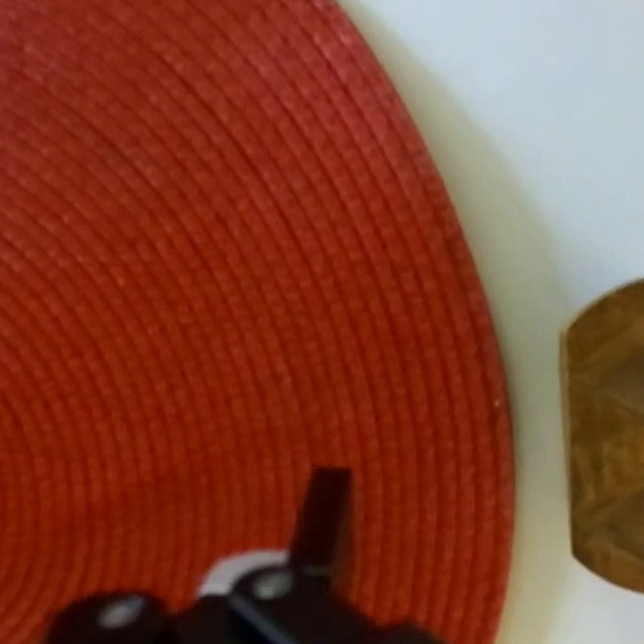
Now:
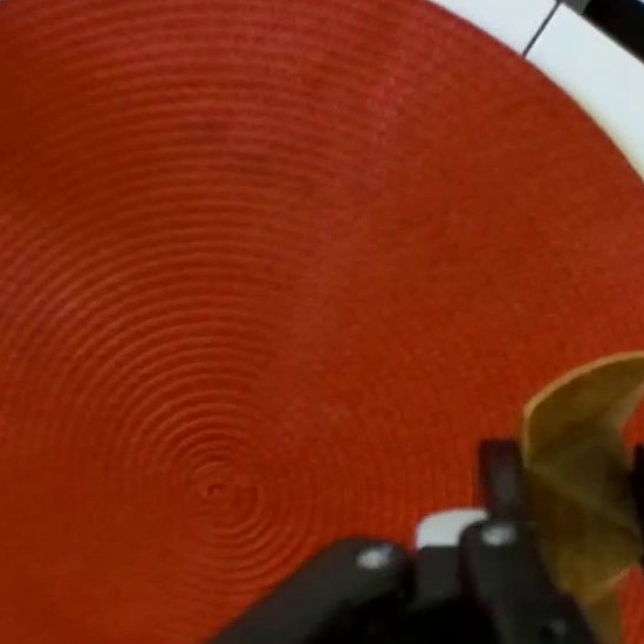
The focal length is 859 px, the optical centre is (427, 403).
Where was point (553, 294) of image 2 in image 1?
[193, 144]
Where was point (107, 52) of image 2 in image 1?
out of view
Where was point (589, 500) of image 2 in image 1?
moved
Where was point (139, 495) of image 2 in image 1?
out of view
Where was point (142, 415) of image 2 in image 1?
out of view
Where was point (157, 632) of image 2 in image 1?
out of view
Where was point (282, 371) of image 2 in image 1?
out of view
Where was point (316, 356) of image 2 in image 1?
out of view
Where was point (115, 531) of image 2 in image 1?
out of view
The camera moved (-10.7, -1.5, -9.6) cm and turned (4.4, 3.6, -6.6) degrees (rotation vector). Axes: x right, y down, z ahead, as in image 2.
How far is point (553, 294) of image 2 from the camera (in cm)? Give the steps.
Match in image 1: (193, 144)
Lens distortion: small
Without the rotation = (193, 144) rotated by (-4.4, -3.6, 6.6) degrees = (167, 182)
Shift in x = 167 − 553 = -386 px
Pixels from centre = 167 − 427 = -260 px
Depth = (focal length × move right − pixels from centre × move ahead) / shift = (859 × (-10.7) − (-260) × (-9.6)) / (-386) = (-9191.3 − 2496) / (-386) = -11687.3 / (-386) = 30.3 cm
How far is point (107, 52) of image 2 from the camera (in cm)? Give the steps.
Match in image 1: out of view, so can't triangulate
Depth ≈ 29.4 cm
